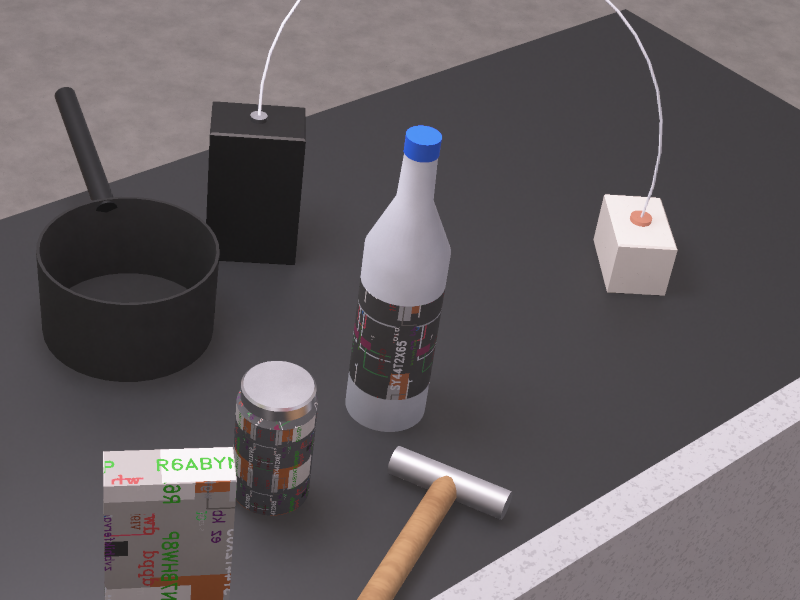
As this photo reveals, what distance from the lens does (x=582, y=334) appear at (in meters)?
1.545

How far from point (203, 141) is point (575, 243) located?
1500 mm

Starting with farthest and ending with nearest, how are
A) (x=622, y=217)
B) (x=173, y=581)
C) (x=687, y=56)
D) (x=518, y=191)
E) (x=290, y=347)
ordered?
(x=687, y=56), (x=518, y=191), (x=622, y=217), (x=290, y=347), (x=173, y=581)

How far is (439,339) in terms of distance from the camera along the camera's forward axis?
1512mm

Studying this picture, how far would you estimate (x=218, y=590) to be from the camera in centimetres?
116.2

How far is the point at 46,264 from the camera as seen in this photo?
1442 millimetres

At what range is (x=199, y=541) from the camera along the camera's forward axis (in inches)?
44.24

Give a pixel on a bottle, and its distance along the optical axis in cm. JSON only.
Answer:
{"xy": [400, 297], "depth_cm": 129.9}

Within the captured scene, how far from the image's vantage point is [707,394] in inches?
58.75

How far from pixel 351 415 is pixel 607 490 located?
0.246m

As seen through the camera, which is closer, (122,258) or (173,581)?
(173,581)

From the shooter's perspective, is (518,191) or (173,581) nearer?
(173,581)

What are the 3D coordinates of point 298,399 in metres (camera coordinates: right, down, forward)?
(-0.083, 0.081, 1.231)

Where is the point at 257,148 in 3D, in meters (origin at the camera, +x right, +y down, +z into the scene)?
(-0.141, -0.150, 1.486)

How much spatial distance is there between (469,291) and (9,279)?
0.470 m

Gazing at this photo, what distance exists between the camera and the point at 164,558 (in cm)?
112.9

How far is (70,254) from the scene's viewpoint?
1481mm

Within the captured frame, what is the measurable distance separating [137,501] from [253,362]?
379 millimetres

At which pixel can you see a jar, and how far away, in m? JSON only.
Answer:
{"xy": [274, 437], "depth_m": 1.234}
